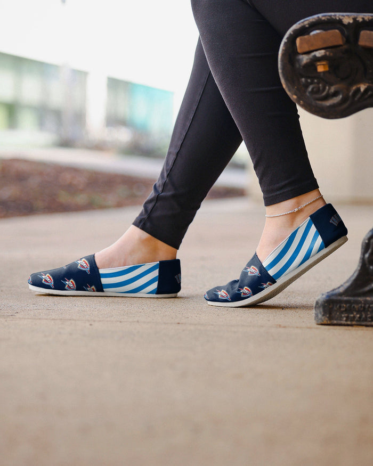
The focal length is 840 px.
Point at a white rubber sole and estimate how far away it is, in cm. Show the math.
Position in the image: (94, 293)
Edges: (29, 288), (175, 296)
Apparent span = sqrt((175 - 29)^2 + (296 - 288)^2) = 146 px
True span: about 24.9 cm
Depth = focal length * true span / apparent span = 840 * 24.9 / 146 = 143.3 cm
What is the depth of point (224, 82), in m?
1.26
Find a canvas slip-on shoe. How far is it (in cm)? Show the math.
Position in the image: (110, 280)
Edges: (29, 280), (180, 279)
Apparent span = sqrt((180 - 29)^2 + (280 - 279)^2) = 151 px
True span: about 25.7 cm
Depth = focal length * true span / apparent span = 840 * 25.7 / 151 = 143.0 cm
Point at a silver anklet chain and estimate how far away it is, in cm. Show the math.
Position in the image: (297, 208)
Edges: (265, 216), (322, 196)
Apparent span = sqrt((322 - 265)^2 + (216 - 196)^2) = 60 px
True span: about 9.0 cm
Depth = focal length * true span / apparent span = 840 * 9.0 / 60 = 126.0 cm
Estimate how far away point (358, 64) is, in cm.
112.6
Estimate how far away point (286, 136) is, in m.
1.26
